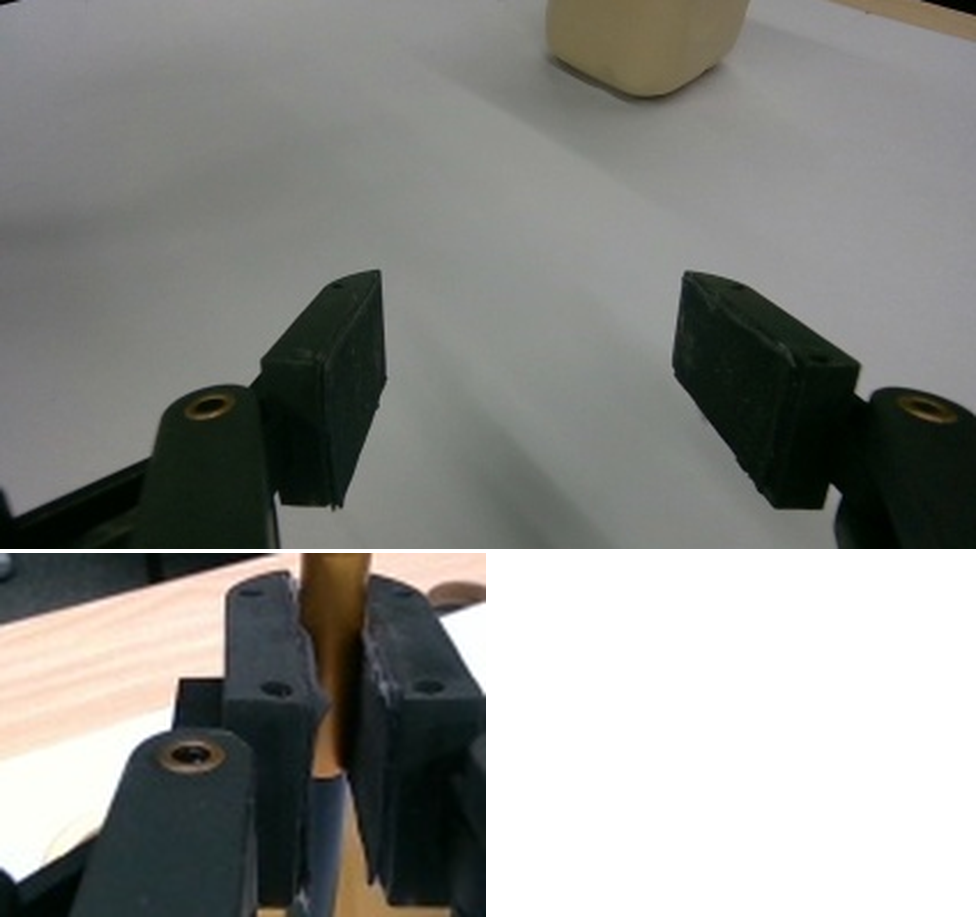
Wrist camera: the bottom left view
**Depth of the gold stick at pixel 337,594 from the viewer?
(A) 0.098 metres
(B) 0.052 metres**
A

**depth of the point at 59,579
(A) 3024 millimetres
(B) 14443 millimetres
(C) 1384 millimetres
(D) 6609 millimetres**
C

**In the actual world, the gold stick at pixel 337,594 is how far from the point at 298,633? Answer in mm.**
8 millimetres.

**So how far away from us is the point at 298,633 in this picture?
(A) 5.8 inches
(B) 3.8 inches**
B

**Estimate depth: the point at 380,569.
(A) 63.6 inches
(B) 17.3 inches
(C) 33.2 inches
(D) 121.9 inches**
B

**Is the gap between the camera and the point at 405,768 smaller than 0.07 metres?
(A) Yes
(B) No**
B

